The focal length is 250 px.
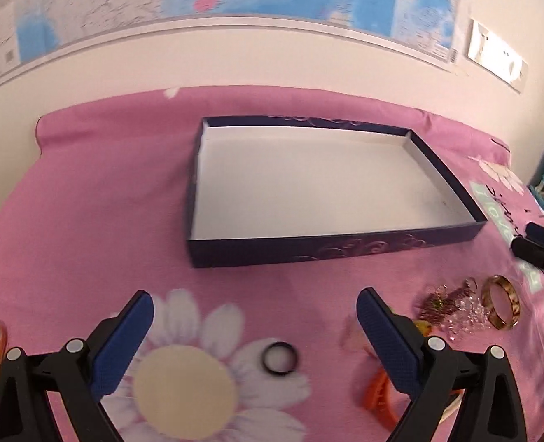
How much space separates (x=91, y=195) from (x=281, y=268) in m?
0.208

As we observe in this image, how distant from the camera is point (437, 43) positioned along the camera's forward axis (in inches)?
11.17

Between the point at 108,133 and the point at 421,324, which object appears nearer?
the point at 421,324

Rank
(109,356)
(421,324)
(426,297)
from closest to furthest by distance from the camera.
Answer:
(109,356) < (421,324) < (426,297)

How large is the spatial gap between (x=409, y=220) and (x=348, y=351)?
5.96 inches

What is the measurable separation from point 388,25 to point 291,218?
34.7 centimetres

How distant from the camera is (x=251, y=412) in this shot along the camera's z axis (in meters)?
0.113

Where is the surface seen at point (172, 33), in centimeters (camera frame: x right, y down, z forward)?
(-13.5, -26.6, 26.4)

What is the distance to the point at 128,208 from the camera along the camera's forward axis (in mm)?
208

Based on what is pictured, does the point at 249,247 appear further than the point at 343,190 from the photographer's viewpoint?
No

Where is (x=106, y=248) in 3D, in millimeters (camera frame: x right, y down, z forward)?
(-136, 23, 176)

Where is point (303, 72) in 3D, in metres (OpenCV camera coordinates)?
(0.051, -0.223, 0.334)

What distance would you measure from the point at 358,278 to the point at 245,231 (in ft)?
0.320

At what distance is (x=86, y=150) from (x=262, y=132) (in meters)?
0.249

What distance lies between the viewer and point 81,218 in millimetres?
192

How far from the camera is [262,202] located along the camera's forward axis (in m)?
0.227

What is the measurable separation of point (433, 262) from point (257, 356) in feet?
0.575

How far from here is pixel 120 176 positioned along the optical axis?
0.785ft

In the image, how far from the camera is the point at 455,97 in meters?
0.358

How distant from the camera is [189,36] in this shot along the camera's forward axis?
0.273 meters

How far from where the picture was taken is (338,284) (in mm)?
178

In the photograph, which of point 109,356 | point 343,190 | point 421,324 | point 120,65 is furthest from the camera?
point 120,65

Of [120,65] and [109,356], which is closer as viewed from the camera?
[109,356]
